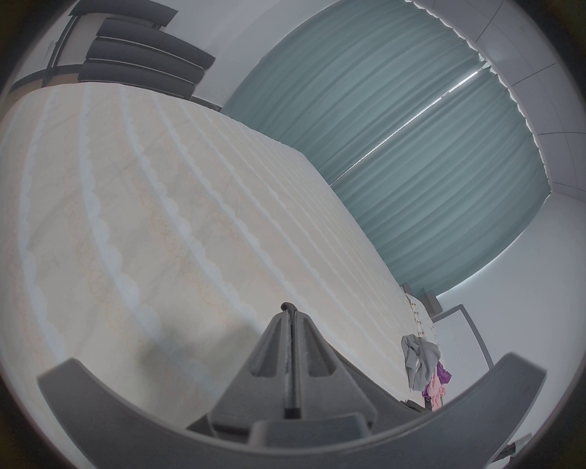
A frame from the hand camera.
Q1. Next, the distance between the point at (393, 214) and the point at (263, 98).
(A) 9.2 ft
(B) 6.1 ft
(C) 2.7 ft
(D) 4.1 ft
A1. B

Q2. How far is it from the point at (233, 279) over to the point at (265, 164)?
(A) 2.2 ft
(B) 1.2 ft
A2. B

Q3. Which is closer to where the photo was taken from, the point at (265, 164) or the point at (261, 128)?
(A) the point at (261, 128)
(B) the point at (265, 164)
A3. B

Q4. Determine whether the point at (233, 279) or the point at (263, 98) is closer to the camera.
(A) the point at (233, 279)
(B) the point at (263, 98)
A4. A

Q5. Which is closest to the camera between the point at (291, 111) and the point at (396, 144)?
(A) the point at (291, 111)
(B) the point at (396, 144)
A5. B

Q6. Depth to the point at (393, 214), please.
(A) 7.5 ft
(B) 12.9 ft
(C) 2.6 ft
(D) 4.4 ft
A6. D

